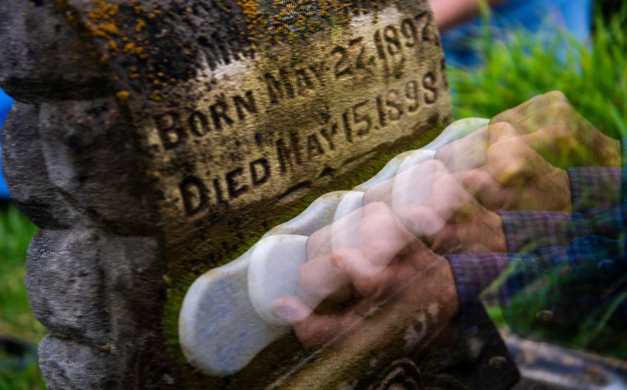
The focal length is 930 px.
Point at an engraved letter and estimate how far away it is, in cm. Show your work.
Location: (288, 153)
Edges: (284, 172), (292, 133)
Size in pixels = √((292 − 284)² + (172 − 133)²) = 40 px
Real size ≈ 2.6 cm
Depth = focal length × real size ÷ size in pixels = 930 × 2.6 ÷ 40 = 60.5 cm
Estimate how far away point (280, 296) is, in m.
0.578
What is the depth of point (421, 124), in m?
0.708
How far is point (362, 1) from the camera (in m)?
0.643
